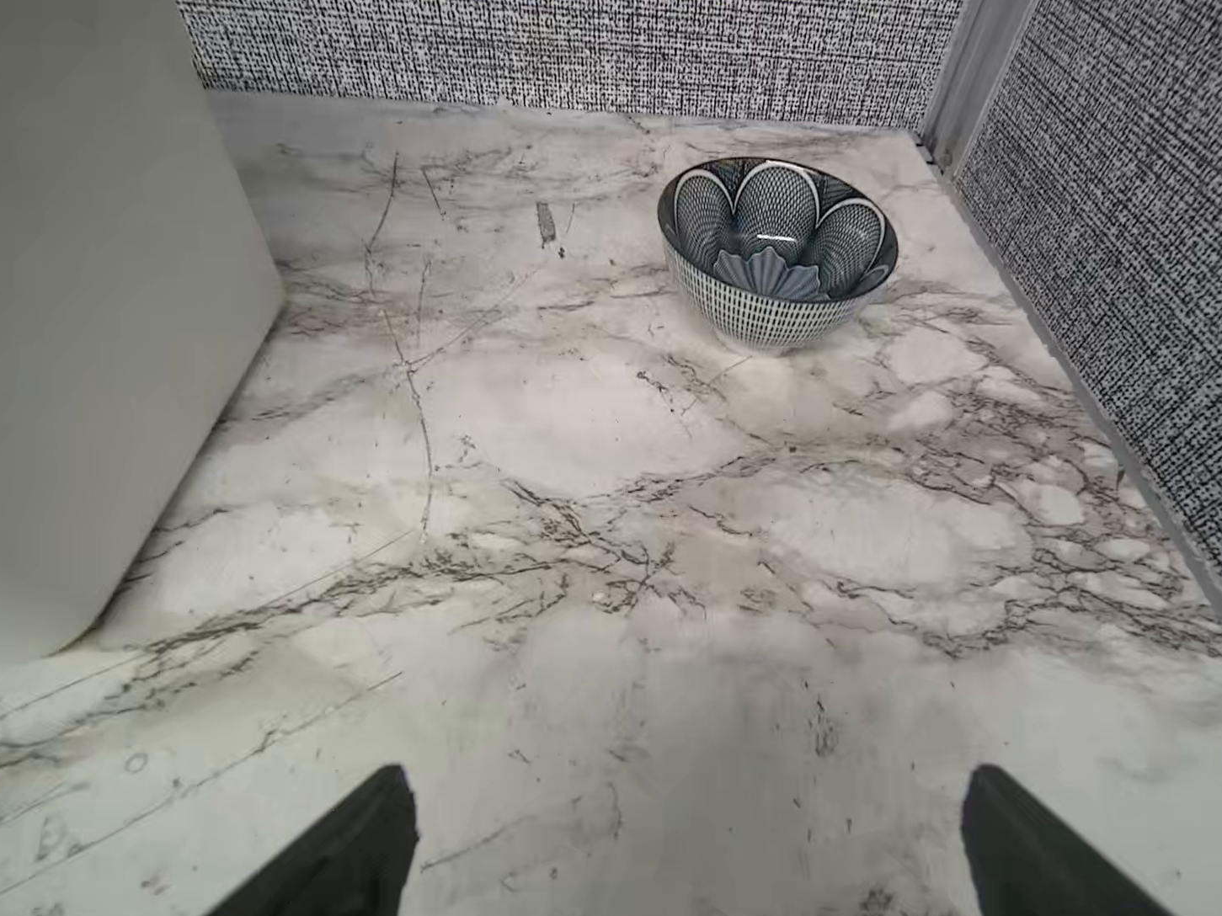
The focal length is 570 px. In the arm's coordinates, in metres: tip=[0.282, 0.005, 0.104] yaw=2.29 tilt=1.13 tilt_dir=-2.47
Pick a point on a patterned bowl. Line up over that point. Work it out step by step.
Patterned bowl: pixel (780, 242)
Going straight down, the gripper lands at: (657, 867)
Error right in the image: about 0.059 m
Error up in the image: about 0.270 m
Image right, in the arm's axes = (cos(yaw), sin(yaw)) = (cos(2.29), sin(2.29)) = (-0.659, 0.752)
Image up, in the arm's axes = (-sin(yaw), cos(yaw)) = (-0.752, -0.659)
Move = error right * image right + error up * image up = 0.059 * (-0.659, 0.752) + 0.270 * (-0.752, -0.659) = (-0.242, -0.134) m
Target = tip + move = (0.282, 0.005) + (-0.242, -0.134) = (0.040, -0.129) m
Length of the move = sqrt((-0.242)^2 + (-0.134)^2) = 0.277 m
Lined up before moving (within 0.02 m)? 0.277 >= 0.02, so no
